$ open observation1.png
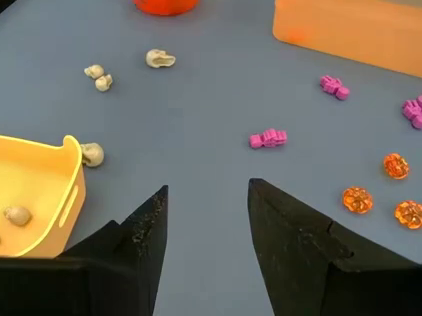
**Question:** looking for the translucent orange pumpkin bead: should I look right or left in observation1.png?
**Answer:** Right

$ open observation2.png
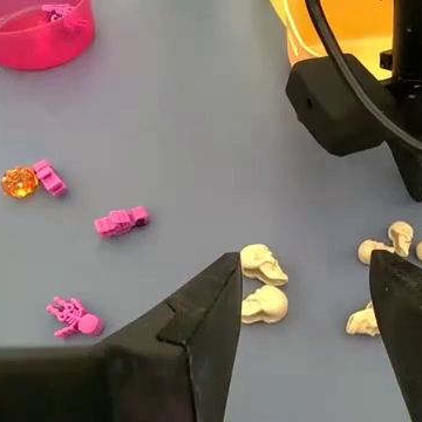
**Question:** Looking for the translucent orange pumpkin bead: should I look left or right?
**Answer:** Left

